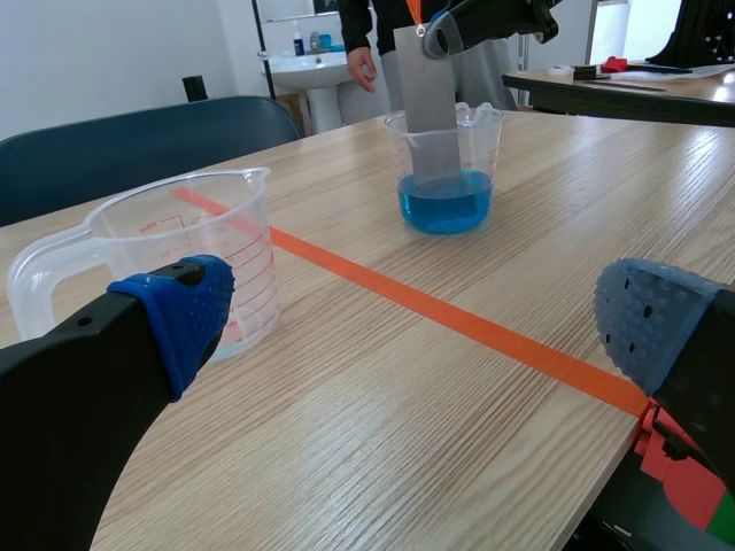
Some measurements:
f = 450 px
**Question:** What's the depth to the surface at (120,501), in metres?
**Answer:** 0.181m

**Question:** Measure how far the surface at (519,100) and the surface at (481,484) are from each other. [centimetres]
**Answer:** 133.6cm

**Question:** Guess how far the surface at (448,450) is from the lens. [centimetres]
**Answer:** 18.7cm

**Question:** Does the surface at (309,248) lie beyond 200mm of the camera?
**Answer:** yes

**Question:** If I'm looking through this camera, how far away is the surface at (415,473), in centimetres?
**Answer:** 17.9cm

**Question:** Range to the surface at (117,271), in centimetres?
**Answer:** 20.8cm

